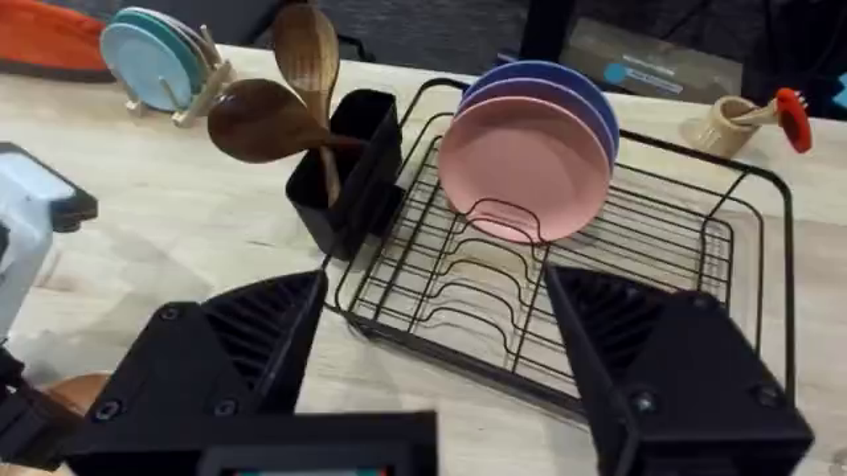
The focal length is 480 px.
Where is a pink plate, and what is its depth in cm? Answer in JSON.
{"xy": [522, 156], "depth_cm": 49.7}
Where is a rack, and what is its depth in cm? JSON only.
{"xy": [442, 290], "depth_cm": 52.3}
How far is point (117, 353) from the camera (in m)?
0.483
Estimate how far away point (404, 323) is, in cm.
50.2
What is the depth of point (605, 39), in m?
1.911
